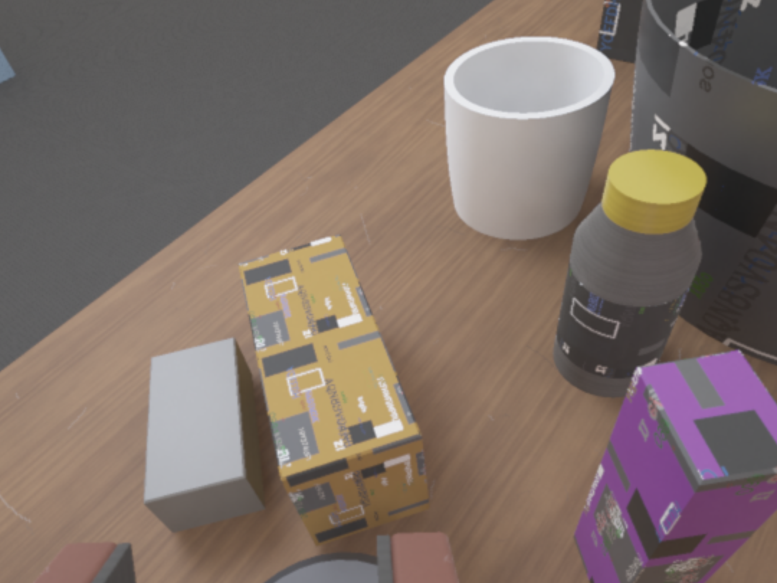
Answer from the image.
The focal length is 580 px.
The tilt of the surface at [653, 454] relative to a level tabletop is 90°.
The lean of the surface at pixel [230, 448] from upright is 90°.
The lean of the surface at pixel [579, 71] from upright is 0°.
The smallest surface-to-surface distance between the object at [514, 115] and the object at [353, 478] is 8.9 cm.
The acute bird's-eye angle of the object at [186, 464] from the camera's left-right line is 76°.
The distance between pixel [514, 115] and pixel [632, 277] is 10.8 cm.
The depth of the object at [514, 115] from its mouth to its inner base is 7.5 cm.
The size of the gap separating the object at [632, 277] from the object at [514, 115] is 6.1 cm.
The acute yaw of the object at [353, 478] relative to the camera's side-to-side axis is 72°.
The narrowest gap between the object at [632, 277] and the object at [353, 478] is 7.9 cm.
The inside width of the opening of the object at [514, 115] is 7.5 cm.
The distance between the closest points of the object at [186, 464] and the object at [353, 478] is 1.2 cm.
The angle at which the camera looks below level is 46°.
